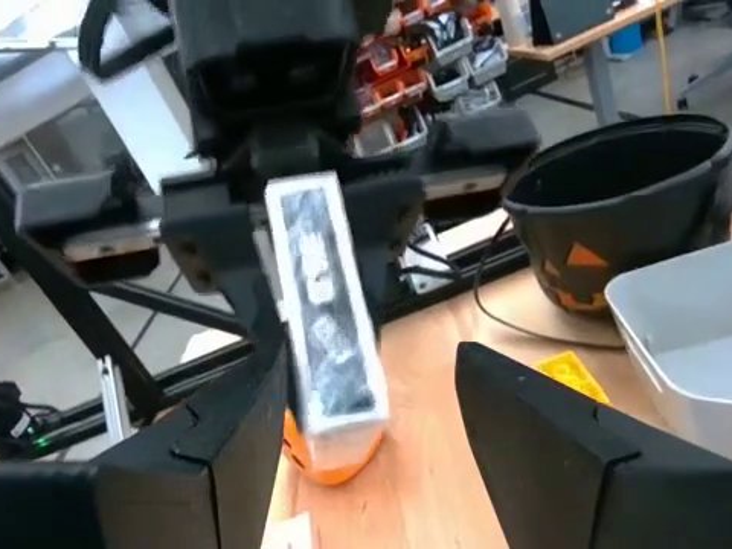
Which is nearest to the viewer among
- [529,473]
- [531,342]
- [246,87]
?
[529,473]

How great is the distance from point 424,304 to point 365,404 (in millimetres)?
507

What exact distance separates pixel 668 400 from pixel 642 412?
0.285 ft

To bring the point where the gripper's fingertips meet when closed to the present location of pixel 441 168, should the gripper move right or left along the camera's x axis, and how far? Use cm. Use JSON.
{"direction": "right", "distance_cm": 2.8}

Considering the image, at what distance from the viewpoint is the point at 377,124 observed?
2146 mm

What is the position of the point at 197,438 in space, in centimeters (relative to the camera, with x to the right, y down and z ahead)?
(-2.2, 2.1, 6.1)

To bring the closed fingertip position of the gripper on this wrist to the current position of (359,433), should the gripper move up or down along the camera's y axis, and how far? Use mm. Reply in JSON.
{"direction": "down", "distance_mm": 19}

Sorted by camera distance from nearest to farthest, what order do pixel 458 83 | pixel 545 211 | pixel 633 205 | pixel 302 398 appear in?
pixel 302 398 → pixel 633 205 → pixel 545 211 → pixel 458 83

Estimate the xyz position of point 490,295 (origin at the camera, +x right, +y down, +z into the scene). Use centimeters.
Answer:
(14.2, 2.4, 58.2)

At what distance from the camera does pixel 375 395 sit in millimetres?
113

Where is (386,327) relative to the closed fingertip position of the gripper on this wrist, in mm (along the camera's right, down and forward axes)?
(23, 46, 501)

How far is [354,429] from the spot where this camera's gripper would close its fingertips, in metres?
0.016

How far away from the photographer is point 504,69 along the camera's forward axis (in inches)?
79.32

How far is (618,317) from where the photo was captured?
363 mm

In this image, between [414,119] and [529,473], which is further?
[414,119]

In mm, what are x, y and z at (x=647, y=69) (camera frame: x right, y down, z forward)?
(1881, -1380, 3467)

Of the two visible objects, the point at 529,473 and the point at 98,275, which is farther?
the point at 98,275

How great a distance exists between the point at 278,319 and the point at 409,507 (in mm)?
284

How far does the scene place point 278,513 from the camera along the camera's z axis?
0.424 m

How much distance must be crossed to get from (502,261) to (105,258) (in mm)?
493

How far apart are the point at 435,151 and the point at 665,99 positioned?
10.456ft

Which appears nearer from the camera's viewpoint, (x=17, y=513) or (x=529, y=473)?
(x=17, y=513)

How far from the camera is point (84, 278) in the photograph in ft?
0.613

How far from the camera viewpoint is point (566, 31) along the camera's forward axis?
196.6 centimetres

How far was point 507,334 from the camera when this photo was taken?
20.20 inches

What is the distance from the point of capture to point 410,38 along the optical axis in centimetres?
198.6

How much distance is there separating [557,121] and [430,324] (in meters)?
3.136
